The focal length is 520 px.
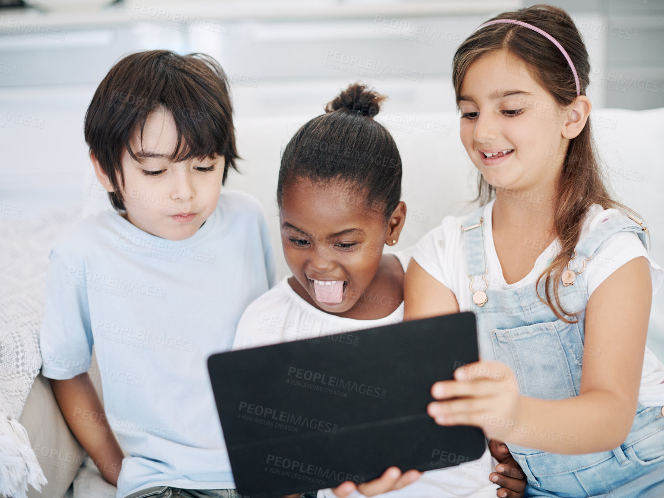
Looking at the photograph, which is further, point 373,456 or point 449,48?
point 449,48

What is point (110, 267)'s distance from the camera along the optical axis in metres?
0.97

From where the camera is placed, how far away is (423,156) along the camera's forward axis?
129cm

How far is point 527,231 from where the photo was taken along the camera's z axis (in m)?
0.95

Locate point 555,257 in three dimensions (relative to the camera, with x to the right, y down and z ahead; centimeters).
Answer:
(38, 2, 89)

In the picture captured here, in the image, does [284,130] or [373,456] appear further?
[284,130]

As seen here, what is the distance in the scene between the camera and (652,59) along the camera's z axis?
276cm

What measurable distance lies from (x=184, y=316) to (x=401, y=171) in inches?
19.6

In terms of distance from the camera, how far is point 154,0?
2.85 metres

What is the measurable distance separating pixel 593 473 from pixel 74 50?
3031 millimetres

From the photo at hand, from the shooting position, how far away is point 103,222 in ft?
3.28

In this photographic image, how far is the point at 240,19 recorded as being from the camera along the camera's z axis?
2684 mm

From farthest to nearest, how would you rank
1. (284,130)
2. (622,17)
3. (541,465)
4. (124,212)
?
(622,17), (284,130), (124,212), (541,465)

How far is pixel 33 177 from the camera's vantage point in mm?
2882

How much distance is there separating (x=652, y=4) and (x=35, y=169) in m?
3.38

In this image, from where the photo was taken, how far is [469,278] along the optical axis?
0.95 m

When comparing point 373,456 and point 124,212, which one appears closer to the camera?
point 373,456

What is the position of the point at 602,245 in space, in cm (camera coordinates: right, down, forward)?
(44, -1, 85)

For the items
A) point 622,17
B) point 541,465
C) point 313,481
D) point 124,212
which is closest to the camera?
point 313,481

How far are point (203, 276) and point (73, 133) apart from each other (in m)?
2.32

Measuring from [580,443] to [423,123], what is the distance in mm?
861

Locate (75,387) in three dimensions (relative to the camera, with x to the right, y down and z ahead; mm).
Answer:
(-491, 264, 997)

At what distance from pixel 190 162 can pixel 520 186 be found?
58 centimetres
